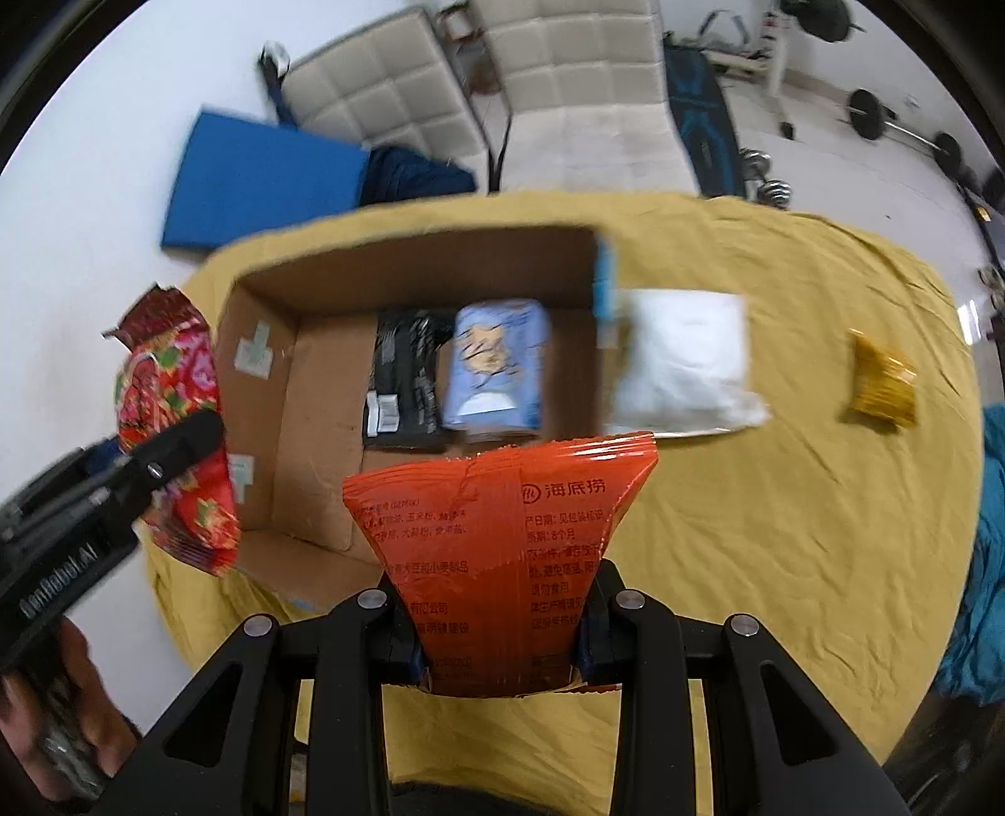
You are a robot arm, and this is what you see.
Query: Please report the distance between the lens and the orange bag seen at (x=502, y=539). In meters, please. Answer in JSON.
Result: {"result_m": 0.077}
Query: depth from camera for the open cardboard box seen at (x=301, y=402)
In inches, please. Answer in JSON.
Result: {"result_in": 14.8}
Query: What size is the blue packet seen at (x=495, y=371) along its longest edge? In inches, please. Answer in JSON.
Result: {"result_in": 4.1}
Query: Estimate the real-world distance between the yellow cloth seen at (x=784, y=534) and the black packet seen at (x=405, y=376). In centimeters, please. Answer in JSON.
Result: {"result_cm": 34.6}
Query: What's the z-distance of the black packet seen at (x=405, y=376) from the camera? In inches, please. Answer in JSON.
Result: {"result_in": 12.7}
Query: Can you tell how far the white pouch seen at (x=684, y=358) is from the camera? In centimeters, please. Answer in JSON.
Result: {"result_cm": 24.0}
